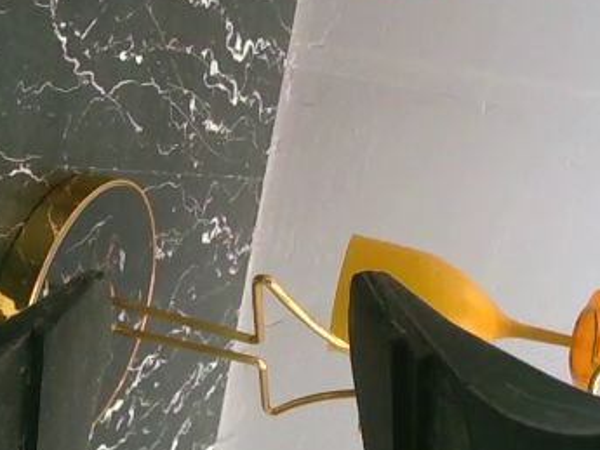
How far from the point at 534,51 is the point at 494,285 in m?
0.27

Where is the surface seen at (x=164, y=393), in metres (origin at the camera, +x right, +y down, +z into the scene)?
(-0.119, 0.148, 0.600)

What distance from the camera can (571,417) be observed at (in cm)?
6.7

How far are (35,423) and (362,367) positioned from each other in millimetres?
62

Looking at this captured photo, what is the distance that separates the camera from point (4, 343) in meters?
0.10

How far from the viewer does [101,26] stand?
0.36 metres

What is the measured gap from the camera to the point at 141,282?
44.4 centimetres

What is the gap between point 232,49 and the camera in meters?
0.59

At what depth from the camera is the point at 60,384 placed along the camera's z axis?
10.7 cm

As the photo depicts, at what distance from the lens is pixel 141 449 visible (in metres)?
0.57

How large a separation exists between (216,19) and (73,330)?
18.02 inches

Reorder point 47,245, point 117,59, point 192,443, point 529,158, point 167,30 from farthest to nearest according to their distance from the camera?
point 529,158, point 192,443, point 167,30, point 117,59, point 47,245

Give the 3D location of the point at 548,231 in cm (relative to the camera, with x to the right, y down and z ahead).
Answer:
(27.9, 0.7, 78.3)

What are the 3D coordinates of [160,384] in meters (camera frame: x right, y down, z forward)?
(-0.120, 0.138, 0.590)

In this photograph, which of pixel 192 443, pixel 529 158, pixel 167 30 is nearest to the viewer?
pixel 167 30

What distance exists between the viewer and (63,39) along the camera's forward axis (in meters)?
0.33

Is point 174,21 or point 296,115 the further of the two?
point 296,115

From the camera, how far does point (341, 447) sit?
2.768 ft

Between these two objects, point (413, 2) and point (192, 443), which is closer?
point (192, 443)

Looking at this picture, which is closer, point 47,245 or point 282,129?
point 47,245

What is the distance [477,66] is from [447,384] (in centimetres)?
75.2

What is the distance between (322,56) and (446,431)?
0.77 meters

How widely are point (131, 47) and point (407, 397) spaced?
1.154 feet
